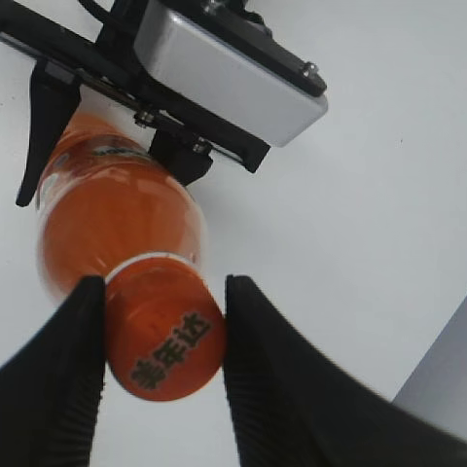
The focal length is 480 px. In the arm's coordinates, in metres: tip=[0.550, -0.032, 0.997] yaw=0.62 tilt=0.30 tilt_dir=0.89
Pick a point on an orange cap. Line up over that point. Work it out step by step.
Orange cap: at (164, 341)
Spot straight below the gripper: (166, 315)
Offset right in the picture ≈ -0.004 m
Offset up in the picture ≈ 0.001 m
Picture right, in the arm's axes = (cos(yaw), sin(yaw)) = (cos(0.62), sin(0.62)) = (0.814, 0.581)
Picture up, in the arm's axes = (-sin(yaw), cos(yaw)) = (-0.581, 0.814)
Move = offset right * picture right + offset up * picture up = -0.004 * (0.814, 0.581) + 0.001 * (-0.581, 0.814) = (-0.004, -0.002) m
New position = tip + move = (0.550, -0.032) + (-0.004, -0.002) = (0.546, -0.034) m
Length of the move = sqrt((-0.004)^2 + (-0.002)^2) = 0.004 m
Lined up already (within 0.02 m)? 0.004 < 0.02, so yes
